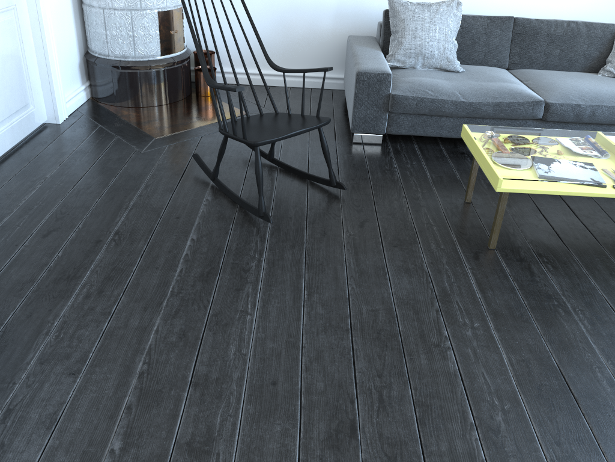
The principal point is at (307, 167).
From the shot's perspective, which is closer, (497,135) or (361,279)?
(361,279)

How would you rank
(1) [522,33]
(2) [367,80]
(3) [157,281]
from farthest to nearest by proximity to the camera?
1. (1) [522,33]
2. (2) [367,80]
3. (3) [157,281]

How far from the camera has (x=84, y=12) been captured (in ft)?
12.1

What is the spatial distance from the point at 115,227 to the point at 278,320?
96 centimetres

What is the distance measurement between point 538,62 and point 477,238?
6.48ft

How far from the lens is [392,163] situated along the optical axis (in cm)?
317

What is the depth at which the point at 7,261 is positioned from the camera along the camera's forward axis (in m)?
2.15

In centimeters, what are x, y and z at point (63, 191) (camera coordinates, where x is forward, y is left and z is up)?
(268, 124, -12)

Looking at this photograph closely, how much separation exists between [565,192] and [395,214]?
785 millimetres

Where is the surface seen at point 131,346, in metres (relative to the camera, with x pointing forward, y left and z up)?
(1.78, 0.59, -0.60)

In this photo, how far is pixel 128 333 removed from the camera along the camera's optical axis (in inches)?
72.1

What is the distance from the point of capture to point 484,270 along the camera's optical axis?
7.42 feet

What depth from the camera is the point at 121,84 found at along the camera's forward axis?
373 cm

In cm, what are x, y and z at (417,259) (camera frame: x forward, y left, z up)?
(231, -48, -40)

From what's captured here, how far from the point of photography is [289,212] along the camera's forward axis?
2614 millimetres

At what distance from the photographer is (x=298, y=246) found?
2347 millimetres

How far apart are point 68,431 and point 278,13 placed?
3362mm

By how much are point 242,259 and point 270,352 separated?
1.76 ft

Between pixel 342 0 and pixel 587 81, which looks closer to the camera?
pixel 587 81

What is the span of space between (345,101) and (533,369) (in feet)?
8.90

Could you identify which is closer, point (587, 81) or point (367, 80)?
point (367, 80)

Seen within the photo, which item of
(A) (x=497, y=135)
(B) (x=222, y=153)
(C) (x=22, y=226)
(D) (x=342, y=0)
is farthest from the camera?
(A) (x=497, y=135)

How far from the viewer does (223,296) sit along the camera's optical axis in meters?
2.03
